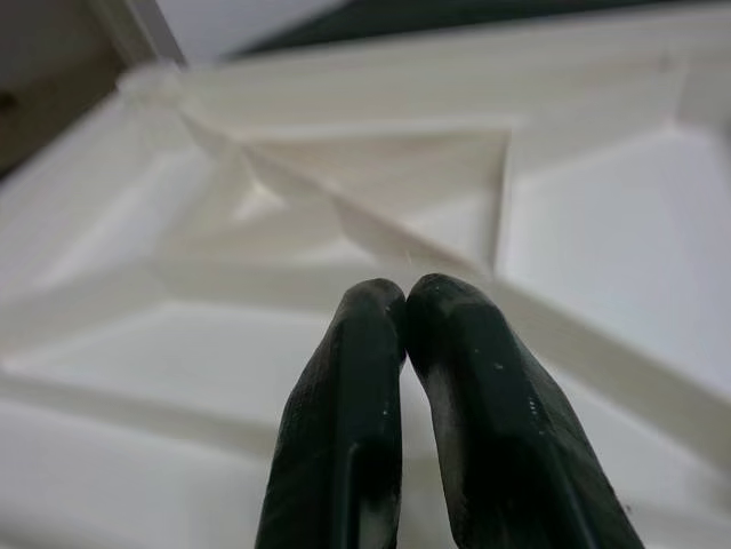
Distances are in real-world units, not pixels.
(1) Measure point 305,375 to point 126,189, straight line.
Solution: 23.2cm
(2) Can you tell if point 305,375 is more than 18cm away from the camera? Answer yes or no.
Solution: no
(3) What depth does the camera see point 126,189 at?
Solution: 25.8cm
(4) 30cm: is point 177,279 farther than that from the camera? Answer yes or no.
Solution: no
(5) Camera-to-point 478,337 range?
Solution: 6.8cm
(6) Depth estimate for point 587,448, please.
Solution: 6.1cm
